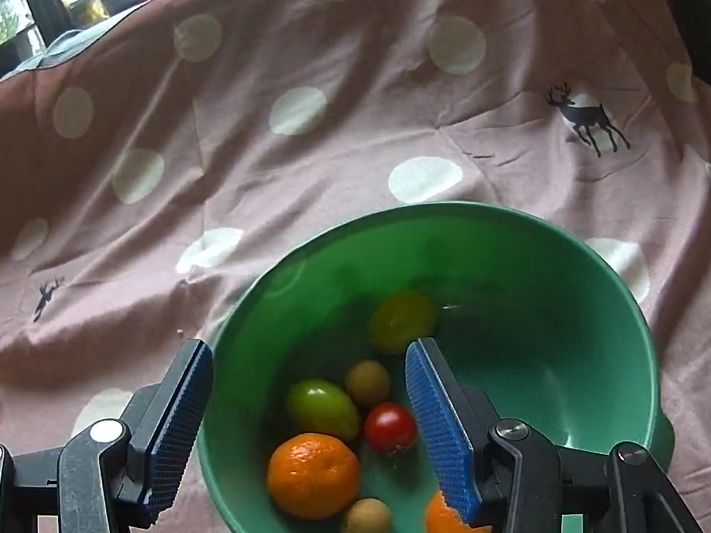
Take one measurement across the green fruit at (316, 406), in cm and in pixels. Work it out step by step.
Actual size ≈ 4.2 cm
Endpoints: (285, 398), (361, 418)
Apparent size = √((361 - 285)² + (418 - 398)²) = 79 px
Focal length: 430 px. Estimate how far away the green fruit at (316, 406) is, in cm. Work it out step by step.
Depth = focal length × actual size / apparent size = 430 × 4.2 / 79 = 22.9 cm
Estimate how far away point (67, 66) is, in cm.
48.5
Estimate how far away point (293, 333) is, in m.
0.247
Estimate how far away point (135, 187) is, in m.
0.456
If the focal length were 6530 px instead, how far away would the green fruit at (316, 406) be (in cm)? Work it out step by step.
Depth = focal length × actual size / apparent size = 6530 × 4.2 / 79 = 347.2 cm
